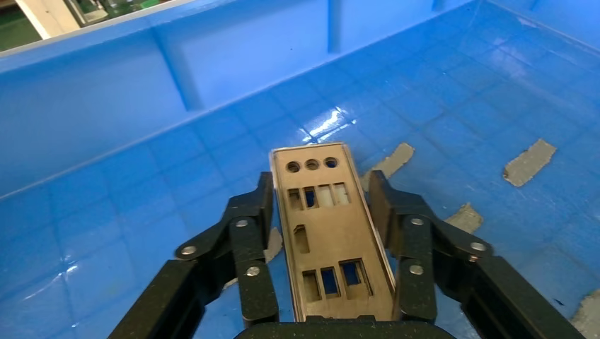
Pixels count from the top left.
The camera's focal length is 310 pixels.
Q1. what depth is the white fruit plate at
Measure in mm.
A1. can't see any white fruit plate

Q2. Tell me how far into the scene pixel (15, 318) sits, measured from the camera. Measure in mm.
A2. 166

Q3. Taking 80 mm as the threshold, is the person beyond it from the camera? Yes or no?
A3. not in this picture

